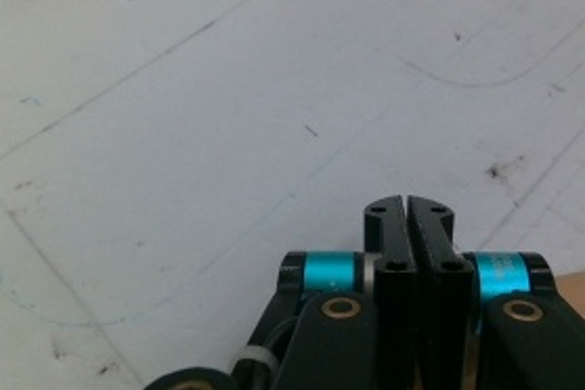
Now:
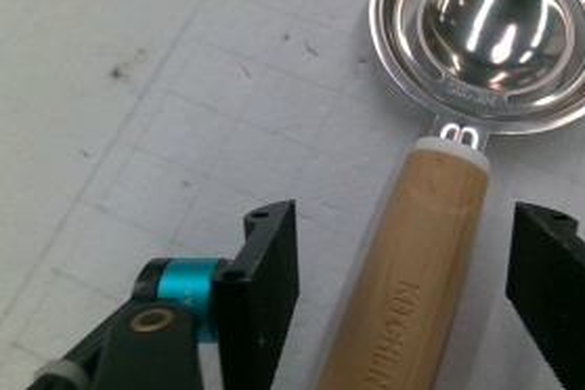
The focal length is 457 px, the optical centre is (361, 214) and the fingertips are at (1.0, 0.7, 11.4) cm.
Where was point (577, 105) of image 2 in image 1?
out of view
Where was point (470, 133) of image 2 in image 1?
out of view
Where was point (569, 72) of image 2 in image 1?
out of view
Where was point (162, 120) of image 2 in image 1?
[540, 235]
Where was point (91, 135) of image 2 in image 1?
[462, 227]
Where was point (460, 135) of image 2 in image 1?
out of view
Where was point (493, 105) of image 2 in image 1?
out of view
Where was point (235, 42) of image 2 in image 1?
out of view
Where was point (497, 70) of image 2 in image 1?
out of view
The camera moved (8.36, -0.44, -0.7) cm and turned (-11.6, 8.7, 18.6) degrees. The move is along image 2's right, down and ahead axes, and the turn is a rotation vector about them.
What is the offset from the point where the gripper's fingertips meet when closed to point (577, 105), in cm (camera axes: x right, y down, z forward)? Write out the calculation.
Match in image 1: out of view, so can't triangulate
Depth ≈ 12.3 cm
Right of the camera = (x - centre x) * depth / focal length = (577 - 361) * 12.3 / 457 = 5.8 cm
Down from the camera = (y - centre y) * depth / focal length = (105 - 214) * 12.3 / 457 = -2.9 cm
Offset = (right, down, depth) - fingertips = (5.8, -2.9, 12.3) - (1.0, 0.7, 11.4) = (4.8, -3.6, 0.9) cm
Would closing now pinch that exact spot? no
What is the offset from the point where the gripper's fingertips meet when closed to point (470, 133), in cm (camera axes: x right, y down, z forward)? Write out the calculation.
Match in image 1: out of view, so can't triangulate
Depth ≈ 12.2 cm
Right of the camera = (x - centre x) * depth / focal length = (470 - 361) * 12.2 / 457 = 2.9 cm
Down from the camera = (y - centre y) * depth / focal length = (133 - 214) * 12.2 / 457 = -2.2 cm
Offset = (right, down, depth) - fingertips = (2.9, -2.2, 12.2) - (1.0, 0.7, 11.4) = (1.9, -2.9, 0.8) cm
Would closing now pinch that exact spot? no
